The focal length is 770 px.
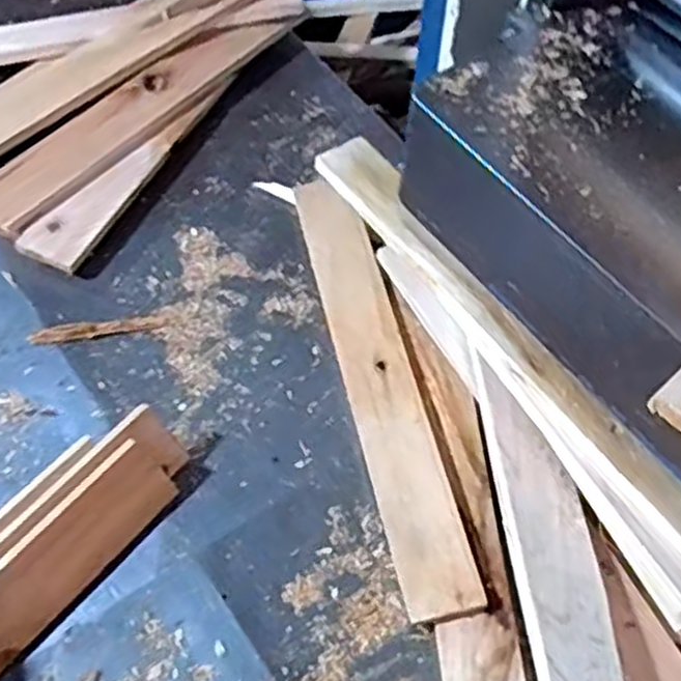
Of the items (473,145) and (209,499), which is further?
(209,499)

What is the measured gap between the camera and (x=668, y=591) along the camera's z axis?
1.915ft

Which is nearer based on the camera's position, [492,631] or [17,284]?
[492,631]

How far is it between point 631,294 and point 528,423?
0.186 metres

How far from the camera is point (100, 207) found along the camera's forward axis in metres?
0.887

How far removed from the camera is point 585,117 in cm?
62.9

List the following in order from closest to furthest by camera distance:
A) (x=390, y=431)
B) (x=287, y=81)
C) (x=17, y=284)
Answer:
(x=390, y=431), (x=17, y=284), (x=287, y=81)

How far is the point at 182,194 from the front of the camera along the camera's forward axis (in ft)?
3.046

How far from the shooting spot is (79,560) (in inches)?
25.51

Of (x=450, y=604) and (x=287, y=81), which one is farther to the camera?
(x=287, y=81)

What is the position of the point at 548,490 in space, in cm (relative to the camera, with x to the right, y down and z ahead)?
(18.2, 13.2, 64.9)

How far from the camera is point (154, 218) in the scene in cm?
90.9

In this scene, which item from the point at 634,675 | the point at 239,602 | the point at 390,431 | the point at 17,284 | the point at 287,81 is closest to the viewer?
the point at 634,675

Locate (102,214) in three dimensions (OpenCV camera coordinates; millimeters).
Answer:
(-263, -137, 885)

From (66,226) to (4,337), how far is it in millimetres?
141

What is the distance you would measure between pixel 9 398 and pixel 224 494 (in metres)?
0.238

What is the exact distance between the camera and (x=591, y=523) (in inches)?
25.57

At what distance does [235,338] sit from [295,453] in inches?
6.00

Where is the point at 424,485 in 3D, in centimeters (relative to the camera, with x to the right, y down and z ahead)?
(7.8, 13.4, 69.0)

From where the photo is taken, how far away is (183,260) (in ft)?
2.883

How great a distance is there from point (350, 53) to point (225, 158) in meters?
0.590

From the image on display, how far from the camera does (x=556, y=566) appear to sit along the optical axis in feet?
1.992

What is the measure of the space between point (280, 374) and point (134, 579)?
0.806 ft
